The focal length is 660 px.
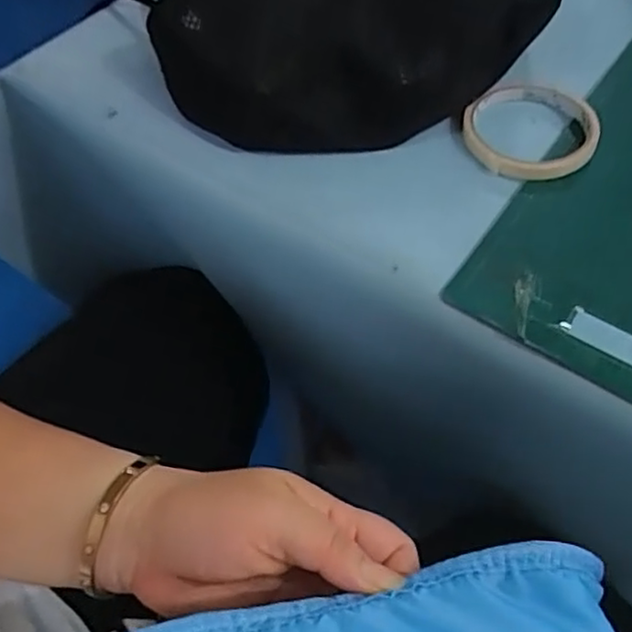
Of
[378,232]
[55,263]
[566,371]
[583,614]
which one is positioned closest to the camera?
[583,614]

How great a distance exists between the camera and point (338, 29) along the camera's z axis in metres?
0.410

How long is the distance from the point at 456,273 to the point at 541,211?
0.080 metres

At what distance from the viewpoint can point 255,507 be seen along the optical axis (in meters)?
0.252

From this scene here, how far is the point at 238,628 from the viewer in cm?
23.7

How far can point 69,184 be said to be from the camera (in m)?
0.524

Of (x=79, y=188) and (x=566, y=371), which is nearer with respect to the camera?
(x=566, y=371)

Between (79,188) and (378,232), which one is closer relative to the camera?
(378,232)

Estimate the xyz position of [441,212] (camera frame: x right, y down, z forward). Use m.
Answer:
(0.077, -0.062, 0.402)

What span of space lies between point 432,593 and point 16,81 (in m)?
0.421

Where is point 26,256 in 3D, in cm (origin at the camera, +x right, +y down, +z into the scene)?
(-25.0, -4.9, 61.0)

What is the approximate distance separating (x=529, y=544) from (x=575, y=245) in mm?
199

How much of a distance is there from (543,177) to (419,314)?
12.9 cm

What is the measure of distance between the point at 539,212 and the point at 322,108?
0.489 feet

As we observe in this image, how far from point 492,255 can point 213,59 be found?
201mm

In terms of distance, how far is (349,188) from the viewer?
41.4cm

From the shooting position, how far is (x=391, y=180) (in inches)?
16.46

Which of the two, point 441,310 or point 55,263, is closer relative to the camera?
point 441,310

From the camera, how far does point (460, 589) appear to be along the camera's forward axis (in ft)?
0.802

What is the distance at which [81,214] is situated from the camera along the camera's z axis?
0.548m

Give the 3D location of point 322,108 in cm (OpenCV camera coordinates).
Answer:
(0.6, -12.6, 42.3)

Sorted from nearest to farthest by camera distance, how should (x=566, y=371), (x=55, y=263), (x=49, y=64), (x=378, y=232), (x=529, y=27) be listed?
1. (x=566, y=371)
2. (x=378, y=232)
3. (x=529, y=27)
4. (x=49, y=64)
5. (x=55, y=263)

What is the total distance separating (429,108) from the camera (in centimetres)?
42.9
